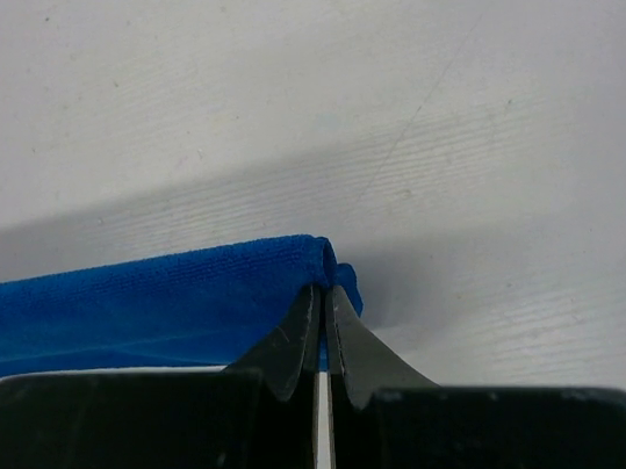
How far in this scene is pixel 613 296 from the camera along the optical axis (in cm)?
23.6

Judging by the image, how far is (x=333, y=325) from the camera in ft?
0.349

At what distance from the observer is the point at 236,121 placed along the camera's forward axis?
29.0 cm

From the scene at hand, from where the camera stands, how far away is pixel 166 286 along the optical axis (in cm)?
18.1

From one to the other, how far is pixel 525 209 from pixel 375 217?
0.083 meters

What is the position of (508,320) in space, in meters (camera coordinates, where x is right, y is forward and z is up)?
(0.109, 0.251, -0.048)

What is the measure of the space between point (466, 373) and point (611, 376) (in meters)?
0.076

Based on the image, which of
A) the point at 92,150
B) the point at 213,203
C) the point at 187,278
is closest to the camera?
the point at 187,278

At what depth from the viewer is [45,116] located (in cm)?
32.9

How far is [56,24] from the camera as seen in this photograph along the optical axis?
324mm

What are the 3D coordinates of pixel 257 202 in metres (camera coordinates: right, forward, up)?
(-0.035, 0.288, 0.020)

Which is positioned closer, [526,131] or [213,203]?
[526,131]

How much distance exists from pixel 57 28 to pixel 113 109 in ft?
0.243

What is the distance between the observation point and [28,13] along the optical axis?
12.98 inches

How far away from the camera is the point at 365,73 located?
26.8 centimetres

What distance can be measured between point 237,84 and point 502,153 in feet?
0.541

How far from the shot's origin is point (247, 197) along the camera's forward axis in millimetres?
290

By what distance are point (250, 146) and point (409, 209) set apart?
0.348 ft

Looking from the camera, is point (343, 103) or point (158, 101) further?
point (158, 101)

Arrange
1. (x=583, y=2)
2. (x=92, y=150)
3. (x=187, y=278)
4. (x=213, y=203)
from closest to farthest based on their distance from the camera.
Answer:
1. (x=187, y=278)
2. (x=583, y=2)
3. (x=213, y=203)
4. (x=92, y=150)

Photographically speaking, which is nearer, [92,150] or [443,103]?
[443,103]

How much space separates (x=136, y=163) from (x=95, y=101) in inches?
2.10

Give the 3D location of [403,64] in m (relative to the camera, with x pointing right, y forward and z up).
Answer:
(0.052, 0.262, 0.098)
